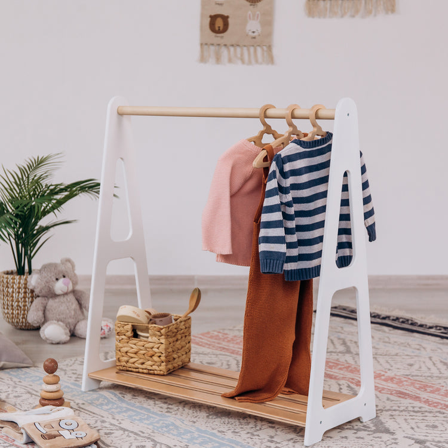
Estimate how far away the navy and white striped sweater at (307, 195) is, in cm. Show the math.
Edges: (314, 139), (314, 277)
True span parallel to the image plane ~ 34.5 cm
Apparent span = 277 - 139 = 138 px
Focal length ~ 1100 px
Depth = focal length * true span / apparent span = 1100 * 34.5 / 138 = 275.0 cm
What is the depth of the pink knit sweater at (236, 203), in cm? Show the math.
Edges: (242, 139), (222, 262)
True span parallel to the image plane ~ 32.2 cm
Apparent span = sqrt((242 - 222)**2 + (262 - 139)**2) = 125 px
Depth = focal length * true span / apparent span = 1100 * 32.2 / 125 = 283.4 cm
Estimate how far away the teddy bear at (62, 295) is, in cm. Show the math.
Edges: (63, 258), (63, 343)
True span parallel to the image plane ~ 28.1 cm
Apparent span = 343 - 258 = 85 px
Depth = focal length * true span / apparent span = 1100 * 28.1 / 85 = 363.6 cm
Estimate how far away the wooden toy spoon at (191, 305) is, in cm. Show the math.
Edges: (197, 287), (185, 317)
True span parallel to the image plane ~ 9.3 cm
Apparent span = sqrt((197 - 185)**2 + (317 - 287)**2) = 32 px
Depth = focal length * true span / apparent span = 1100 * 9.3 / 32 = 319.7 cm
